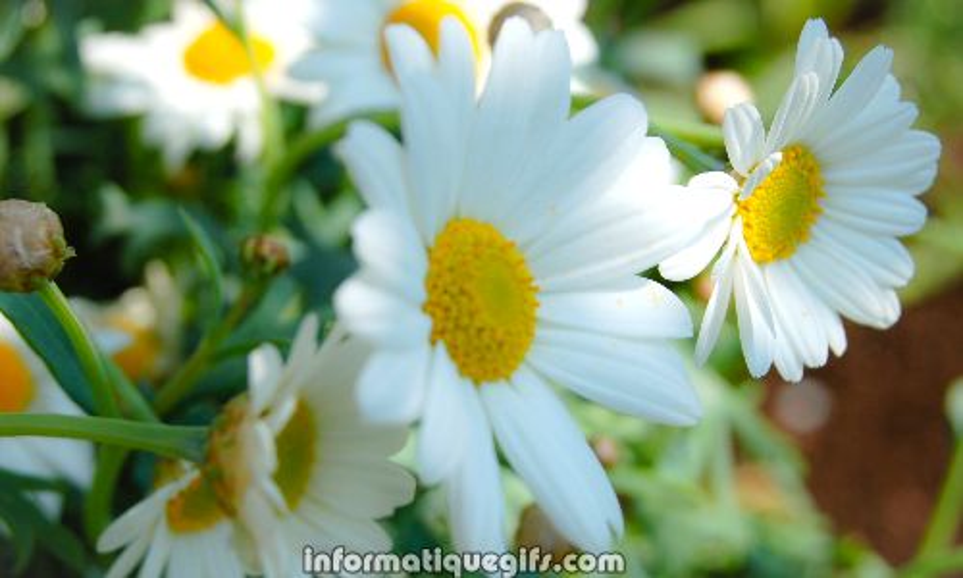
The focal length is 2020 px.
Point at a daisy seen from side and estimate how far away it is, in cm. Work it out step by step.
Location: (811, 212)
Endpoints: (754, 374), (877, 47)
Apparent span = √((877 − 754)² + (374 − 47)²) = 349 px
Physical span ≈ 3.1 cm
Distance from the camera = focal length × physical span ÷ apparent span = 2020 × 3.1 ÷ 349 = 17.9 cm
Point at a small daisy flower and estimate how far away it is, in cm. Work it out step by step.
Location: (513, 276)
Endpoints: (455, 18), (574, 542)
Apparent span = √((574 − 455)² + (542 − 18)²) = 537 px
Physical span ≈ 4.3 cm
Distance from the camera = focal length × physical span ÷ apparent span = 2020 × 4.3 ÷ 537 = 16.2 cm
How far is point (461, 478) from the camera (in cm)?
15.1
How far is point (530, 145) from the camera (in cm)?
16.3
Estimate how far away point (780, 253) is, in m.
0.18
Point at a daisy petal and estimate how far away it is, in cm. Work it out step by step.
Location: (553, 461)
Endpoints: (505, 386), (609, 546)
Apparent span = √((609 − 505)² + (546 − 386)²) = 191 px
Physical span ≈ 1.5 cm
Distance from the camera = focal length × physical span ÷ apparent span = 2020 × 1.5 ÷ 191 = 15.9 cm
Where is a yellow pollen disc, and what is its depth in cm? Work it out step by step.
Location: (480, 299)
Endpoints: (463, 218), (497, 380)
Apparent span = √((497 − 463)² + (380 − 218)²) = 166 px
Physical span ≈ 1.3 cm
Distance from the camera = focal length × physical span ÷ apparent span = 2020 × 1.3 ÷ 166 = 15.8 cm
